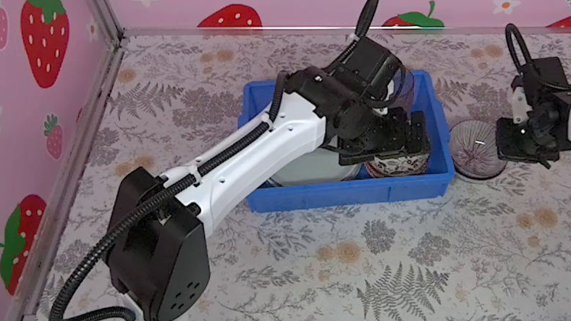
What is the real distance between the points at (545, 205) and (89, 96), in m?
0.982
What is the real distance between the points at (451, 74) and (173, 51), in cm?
63.1
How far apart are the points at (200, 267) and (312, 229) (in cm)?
45.3
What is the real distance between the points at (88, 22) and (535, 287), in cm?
105.1
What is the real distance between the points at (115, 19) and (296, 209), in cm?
64.8
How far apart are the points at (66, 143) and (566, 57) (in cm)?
109.3
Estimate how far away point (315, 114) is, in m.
0.576
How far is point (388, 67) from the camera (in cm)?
68.0
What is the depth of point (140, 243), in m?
0.498
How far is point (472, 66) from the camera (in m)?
1.179
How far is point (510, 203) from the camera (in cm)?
96.9
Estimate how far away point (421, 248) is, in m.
0.912
